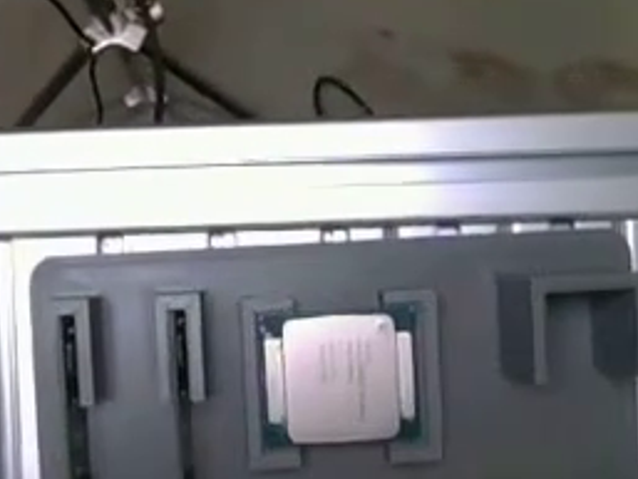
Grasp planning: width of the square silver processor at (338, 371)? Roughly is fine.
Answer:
5cm
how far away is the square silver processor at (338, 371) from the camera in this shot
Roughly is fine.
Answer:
32cm
